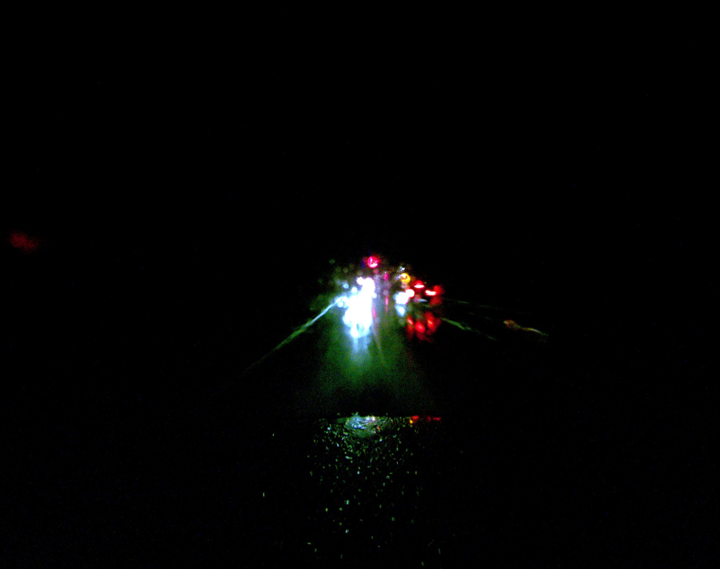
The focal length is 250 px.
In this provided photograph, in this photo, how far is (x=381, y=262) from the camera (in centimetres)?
6964

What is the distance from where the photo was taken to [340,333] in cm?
830

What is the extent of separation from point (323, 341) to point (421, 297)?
27.8ft

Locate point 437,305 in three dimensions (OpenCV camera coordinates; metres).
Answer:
(4.29, 1.04, 14.31)

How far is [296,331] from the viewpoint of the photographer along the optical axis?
8572mm

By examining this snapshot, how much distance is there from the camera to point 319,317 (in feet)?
40.2

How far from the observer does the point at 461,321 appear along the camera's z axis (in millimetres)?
10376

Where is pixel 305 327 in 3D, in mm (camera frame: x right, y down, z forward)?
(-2086, 1481, 9394)

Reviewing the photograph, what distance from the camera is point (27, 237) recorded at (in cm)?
427

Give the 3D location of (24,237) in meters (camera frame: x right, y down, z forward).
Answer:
(-6.04, -0.89, 4.52)

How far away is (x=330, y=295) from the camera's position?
3135 centimetres

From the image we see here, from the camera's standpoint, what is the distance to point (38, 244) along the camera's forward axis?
180 inches

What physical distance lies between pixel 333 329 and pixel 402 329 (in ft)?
8.29

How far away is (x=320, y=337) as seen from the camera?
7870mm
